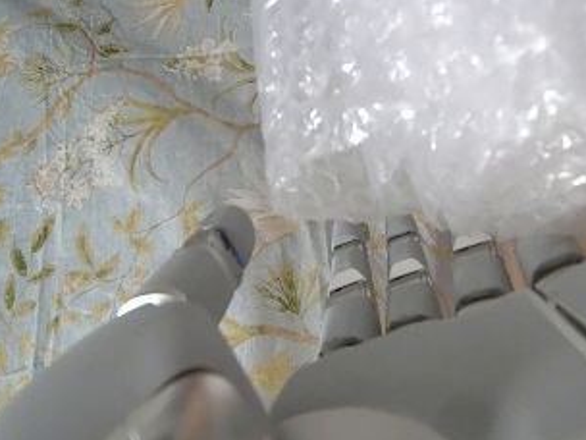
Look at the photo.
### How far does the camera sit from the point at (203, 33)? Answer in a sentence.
The camera is 66.1 centimetres from the point at (203, 33).

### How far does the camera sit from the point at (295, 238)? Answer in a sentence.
The camera is 51.5 centimetres from the point at (295, 238).

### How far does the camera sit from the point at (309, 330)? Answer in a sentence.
The camera is 47.4 centimetres from the point at (309, 330).

